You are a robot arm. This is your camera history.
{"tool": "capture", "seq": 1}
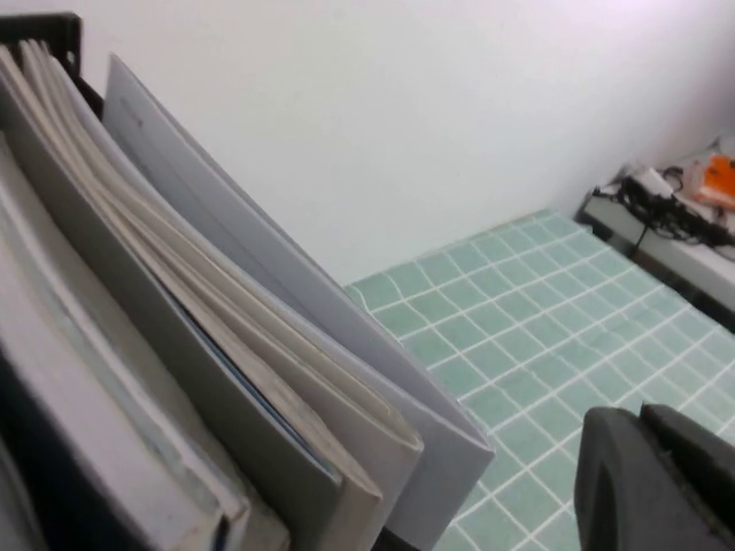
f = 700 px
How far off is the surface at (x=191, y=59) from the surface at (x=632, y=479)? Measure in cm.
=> 39.6 centimeters
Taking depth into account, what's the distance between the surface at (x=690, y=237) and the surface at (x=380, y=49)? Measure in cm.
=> 75.9 centimeters
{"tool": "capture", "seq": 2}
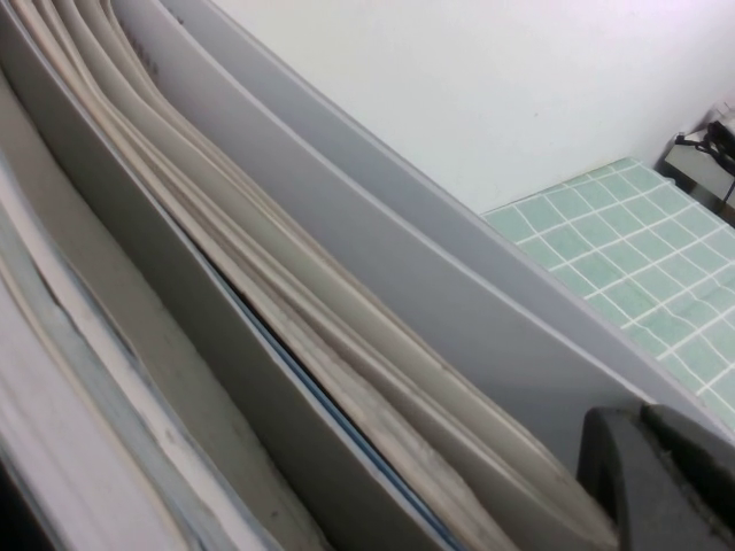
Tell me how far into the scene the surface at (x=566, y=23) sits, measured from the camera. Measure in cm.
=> 59.6 centimeters
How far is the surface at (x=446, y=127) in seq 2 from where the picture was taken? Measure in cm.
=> 57.6 centimeters
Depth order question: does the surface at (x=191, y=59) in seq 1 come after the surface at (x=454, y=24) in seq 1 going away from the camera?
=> no
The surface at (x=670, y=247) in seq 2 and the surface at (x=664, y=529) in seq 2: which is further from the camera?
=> the surface at (x=670, y=247) in seq 2
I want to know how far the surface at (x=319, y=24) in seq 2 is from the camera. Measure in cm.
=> 41.1 centimeters
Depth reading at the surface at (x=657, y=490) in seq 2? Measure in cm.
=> 8.6 centimeters
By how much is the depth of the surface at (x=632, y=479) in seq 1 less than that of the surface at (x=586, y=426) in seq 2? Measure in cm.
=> 2.4 centimeters
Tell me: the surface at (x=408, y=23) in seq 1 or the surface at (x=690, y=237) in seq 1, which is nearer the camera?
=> the surface at (x=408, y=23) in seq 1
